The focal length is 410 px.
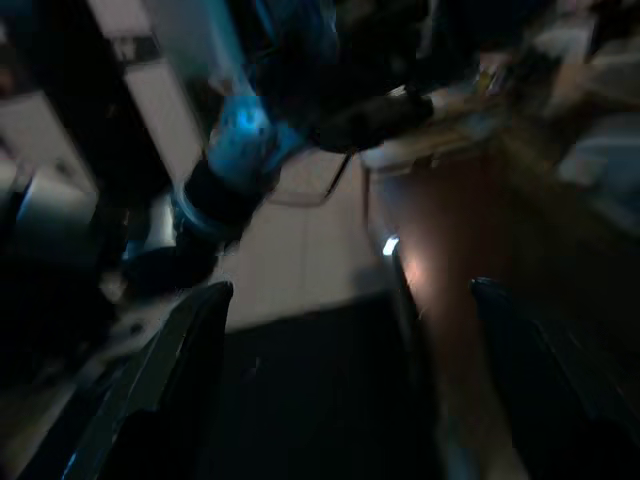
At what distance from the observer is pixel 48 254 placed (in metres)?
0.283

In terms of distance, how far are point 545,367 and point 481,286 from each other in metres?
0.039

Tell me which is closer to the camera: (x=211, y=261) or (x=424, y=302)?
(x=211, y=261)

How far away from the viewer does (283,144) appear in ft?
0.788

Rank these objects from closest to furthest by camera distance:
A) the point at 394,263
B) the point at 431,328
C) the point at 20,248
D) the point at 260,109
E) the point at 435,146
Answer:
the point at 260,109
the point at 20,248
the point at 431,328
the point at 394,263
the point at 435,146

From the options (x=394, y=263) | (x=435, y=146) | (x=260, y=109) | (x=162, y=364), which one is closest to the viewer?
(x=162, y=364)

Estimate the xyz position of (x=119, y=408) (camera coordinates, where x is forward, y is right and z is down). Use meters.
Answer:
(0.066, -0.033, 0.028)

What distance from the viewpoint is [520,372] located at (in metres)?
0.085

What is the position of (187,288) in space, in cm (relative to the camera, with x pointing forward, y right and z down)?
(30.9, -10.2, 4.1)

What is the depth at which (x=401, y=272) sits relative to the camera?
1.817 ft

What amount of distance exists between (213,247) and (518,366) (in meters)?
0.238

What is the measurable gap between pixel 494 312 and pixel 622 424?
0.037m

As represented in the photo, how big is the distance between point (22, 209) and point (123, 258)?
69 mm

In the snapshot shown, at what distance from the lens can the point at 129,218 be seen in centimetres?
29.0

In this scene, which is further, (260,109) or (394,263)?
(394,263)

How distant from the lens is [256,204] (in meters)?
0.281

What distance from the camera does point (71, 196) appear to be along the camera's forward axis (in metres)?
0.292

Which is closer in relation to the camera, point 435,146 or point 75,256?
point 75,256

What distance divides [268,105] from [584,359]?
18.7 cm

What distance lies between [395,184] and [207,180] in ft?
1.995

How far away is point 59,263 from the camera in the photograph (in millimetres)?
288

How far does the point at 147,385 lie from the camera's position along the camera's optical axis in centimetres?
6.8

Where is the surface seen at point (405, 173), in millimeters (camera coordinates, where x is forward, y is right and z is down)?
(841, 178, -128)
